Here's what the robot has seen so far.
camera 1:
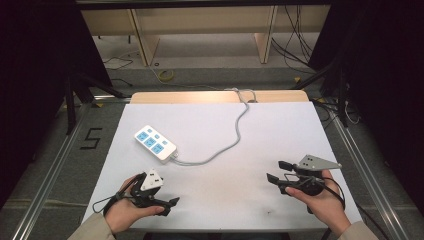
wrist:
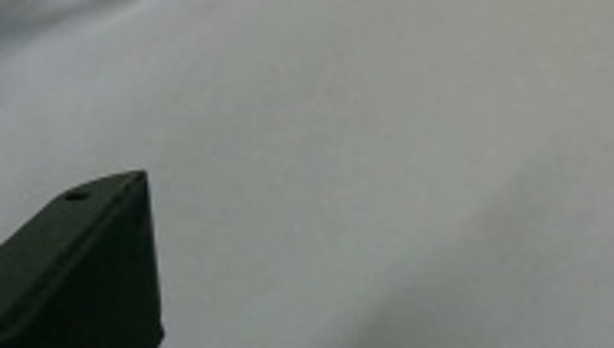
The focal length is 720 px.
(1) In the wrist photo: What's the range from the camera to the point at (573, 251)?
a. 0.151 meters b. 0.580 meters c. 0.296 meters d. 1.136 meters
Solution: a
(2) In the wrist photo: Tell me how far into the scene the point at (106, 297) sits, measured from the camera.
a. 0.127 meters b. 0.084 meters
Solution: b
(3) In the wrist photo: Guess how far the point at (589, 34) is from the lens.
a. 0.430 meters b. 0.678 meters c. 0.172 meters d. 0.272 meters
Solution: c
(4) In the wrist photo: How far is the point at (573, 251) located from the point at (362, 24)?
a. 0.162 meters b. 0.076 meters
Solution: b
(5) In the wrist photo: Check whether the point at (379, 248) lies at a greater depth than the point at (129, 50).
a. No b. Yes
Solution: a
